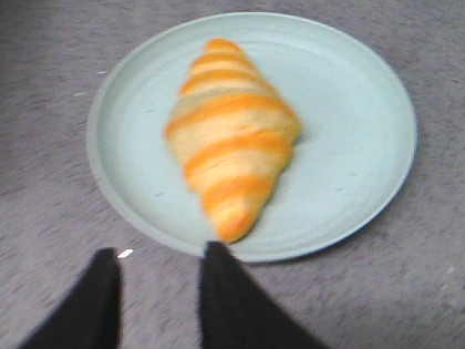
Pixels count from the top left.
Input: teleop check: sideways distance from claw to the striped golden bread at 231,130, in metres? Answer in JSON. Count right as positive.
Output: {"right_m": 0.042}
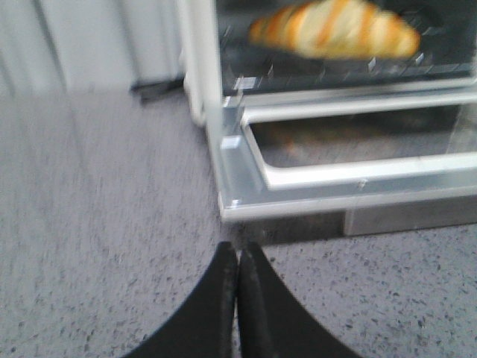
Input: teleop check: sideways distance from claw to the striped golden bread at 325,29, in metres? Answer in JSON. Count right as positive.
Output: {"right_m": 0.077}
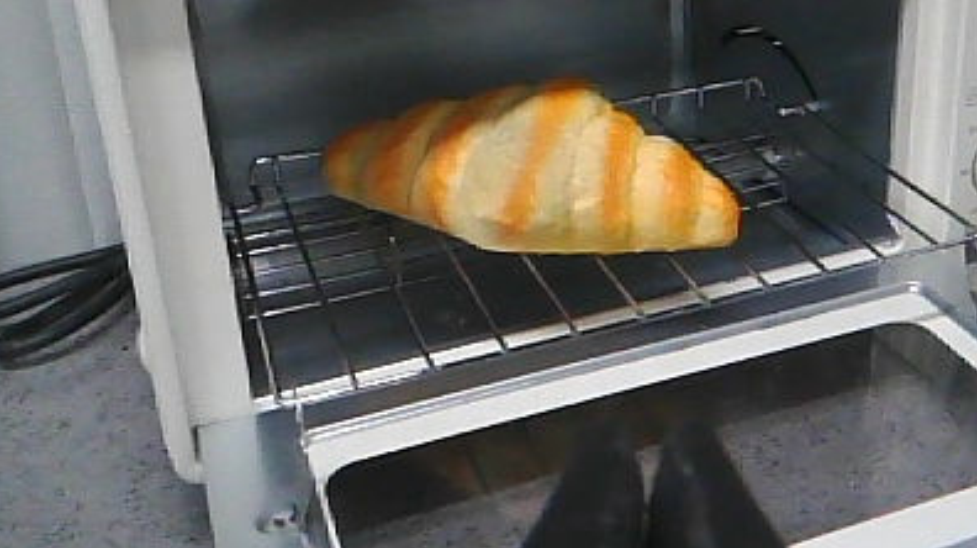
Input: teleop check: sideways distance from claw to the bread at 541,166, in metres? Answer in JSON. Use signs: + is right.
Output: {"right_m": -0.030}
